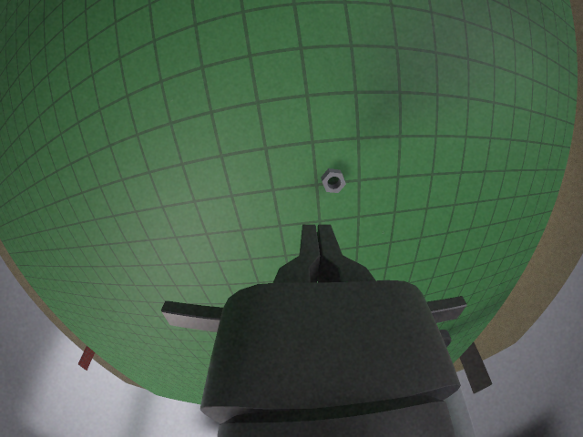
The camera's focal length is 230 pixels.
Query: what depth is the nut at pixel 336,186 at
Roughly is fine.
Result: Somewhere near 7 inches.
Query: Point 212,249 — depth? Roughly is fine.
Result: Somewhere near 8 inches.
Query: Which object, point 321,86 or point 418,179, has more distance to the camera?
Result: Point 418,179 is further.
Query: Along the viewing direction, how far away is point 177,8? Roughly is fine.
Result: Somewhere near 4 inches.
